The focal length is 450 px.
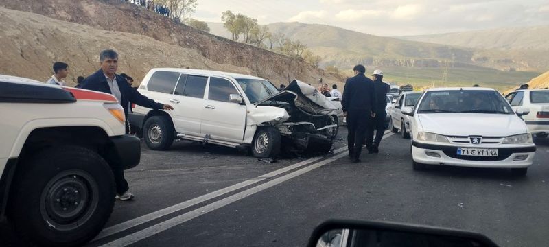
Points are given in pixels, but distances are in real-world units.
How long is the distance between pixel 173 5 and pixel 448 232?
182 feet

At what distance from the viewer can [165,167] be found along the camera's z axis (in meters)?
8.41

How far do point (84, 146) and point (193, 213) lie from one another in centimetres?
141

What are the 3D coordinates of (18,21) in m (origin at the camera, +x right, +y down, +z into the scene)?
(-14.31, -5.69, 25.30)

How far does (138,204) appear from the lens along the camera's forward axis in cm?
562

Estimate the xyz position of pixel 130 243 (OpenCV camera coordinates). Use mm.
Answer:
(-1317, 1092, 4133)

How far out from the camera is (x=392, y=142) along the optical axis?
42.6 feet

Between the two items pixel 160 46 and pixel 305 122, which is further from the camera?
pixel 160 46

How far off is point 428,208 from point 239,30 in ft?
223

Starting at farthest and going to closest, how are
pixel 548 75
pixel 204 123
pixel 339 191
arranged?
pixel 548 75 > pixel 204 123 > pixel 339 191

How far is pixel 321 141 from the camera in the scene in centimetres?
974

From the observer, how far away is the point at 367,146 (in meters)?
10.6

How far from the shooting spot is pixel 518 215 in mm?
5316

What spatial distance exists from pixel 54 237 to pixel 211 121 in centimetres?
626

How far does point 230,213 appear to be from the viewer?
5219 millimetres

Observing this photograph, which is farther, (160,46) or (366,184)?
(160,46)

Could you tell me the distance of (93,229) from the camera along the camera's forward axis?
13.5 ft

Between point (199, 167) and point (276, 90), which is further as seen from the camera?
point (276, 90)

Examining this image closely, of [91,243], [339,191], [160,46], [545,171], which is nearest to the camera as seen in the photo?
[91,243]

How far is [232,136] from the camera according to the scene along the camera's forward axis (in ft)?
32.0

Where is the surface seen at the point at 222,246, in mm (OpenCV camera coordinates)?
(-469, 1116, 4105)

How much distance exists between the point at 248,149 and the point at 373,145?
9.70 feet

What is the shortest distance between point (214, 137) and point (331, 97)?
849 cm
